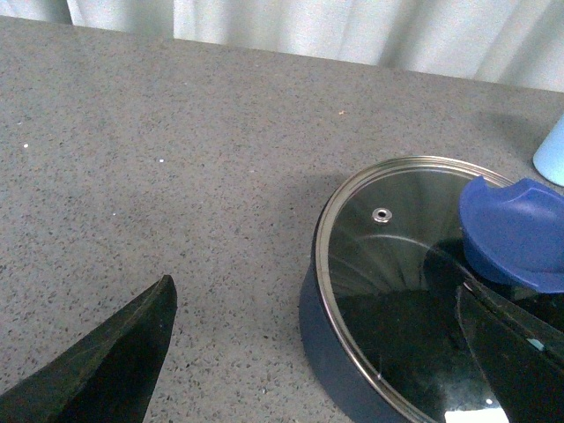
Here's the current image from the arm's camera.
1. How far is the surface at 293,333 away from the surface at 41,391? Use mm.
196 mm
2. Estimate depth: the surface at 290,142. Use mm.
368 mm
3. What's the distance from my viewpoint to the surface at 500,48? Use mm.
482 mm
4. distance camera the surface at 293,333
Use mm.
242 mm
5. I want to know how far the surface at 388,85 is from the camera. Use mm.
463 mm
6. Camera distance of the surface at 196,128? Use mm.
363 mm
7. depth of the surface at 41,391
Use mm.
60 mm
